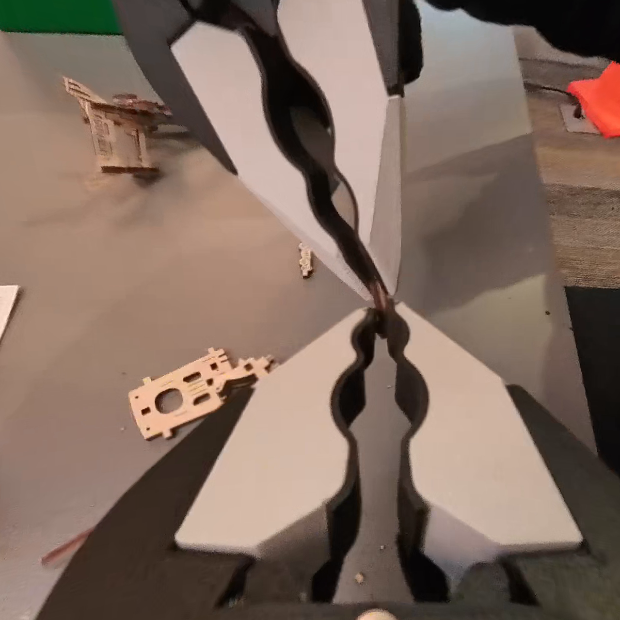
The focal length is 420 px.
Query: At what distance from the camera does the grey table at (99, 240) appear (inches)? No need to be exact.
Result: 11 in
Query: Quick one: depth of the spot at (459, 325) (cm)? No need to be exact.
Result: 23 cm
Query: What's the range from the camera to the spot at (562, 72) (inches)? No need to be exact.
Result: 63 in
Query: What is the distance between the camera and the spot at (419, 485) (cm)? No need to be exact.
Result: 7 cm
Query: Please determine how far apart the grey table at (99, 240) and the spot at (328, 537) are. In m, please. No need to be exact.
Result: 0.26 m
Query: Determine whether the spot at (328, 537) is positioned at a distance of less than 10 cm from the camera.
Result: yes
